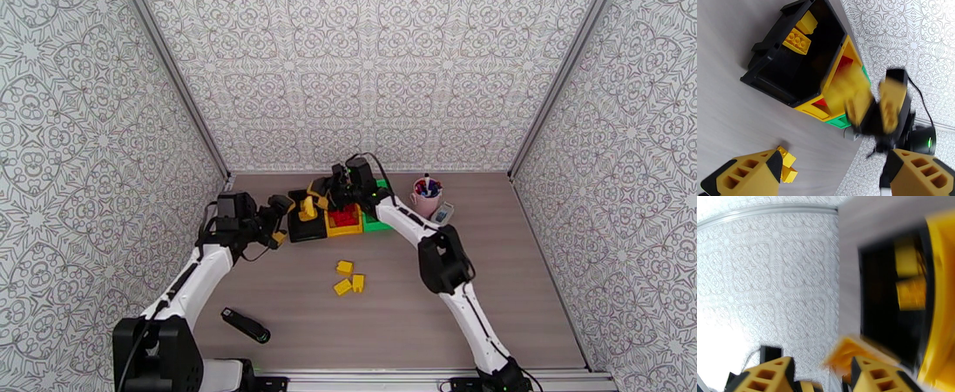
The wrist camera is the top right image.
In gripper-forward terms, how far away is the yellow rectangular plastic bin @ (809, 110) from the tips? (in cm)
For the fingertips to be even with the yellow rectangular plastic bin @ (809, 110), the arm must advance 17.5 centimetres.
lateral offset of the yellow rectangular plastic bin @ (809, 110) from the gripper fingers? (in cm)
The lateral offset of the yellow rectangular plastic bin @ (809, 110) from the gripper fingertips is 4.3 centimetres left.
